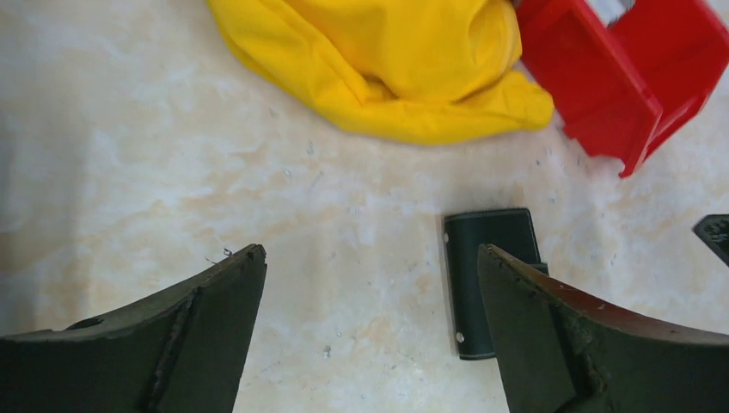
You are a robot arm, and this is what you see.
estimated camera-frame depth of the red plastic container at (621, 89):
27.4 cm
